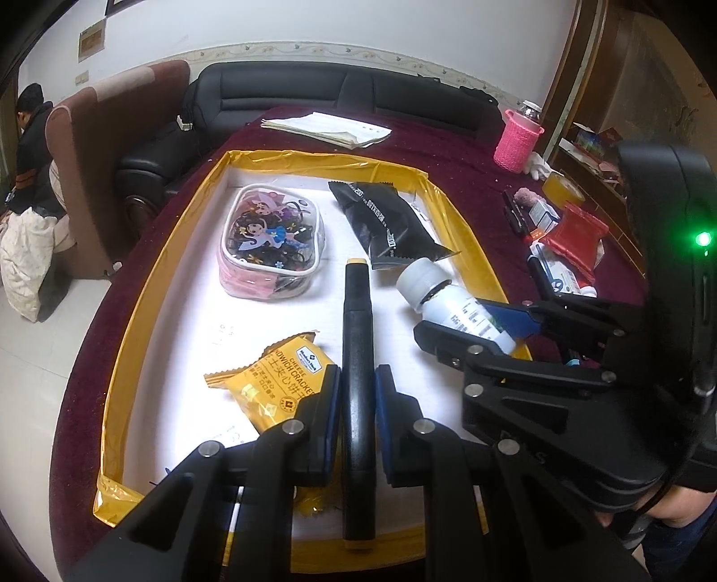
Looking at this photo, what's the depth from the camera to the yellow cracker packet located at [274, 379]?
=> 117 millimetres
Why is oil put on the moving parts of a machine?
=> To reduce friction and wear
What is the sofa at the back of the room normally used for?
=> Sitting and relaxing
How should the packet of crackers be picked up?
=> Gently, without crushing the contents
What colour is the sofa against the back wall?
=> The sofa is black.
